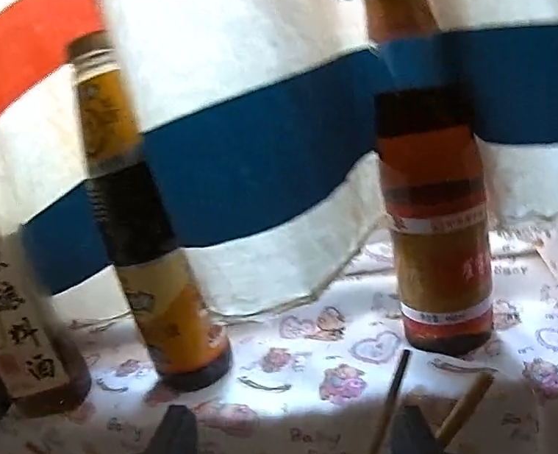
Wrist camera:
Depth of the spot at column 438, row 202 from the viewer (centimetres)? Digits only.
24
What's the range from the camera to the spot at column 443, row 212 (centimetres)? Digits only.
24
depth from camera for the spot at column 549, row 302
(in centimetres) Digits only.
28
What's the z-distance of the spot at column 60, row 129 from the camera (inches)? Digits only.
11
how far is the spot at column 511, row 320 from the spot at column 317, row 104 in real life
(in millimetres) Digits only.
189
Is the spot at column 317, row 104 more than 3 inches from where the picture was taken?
yes
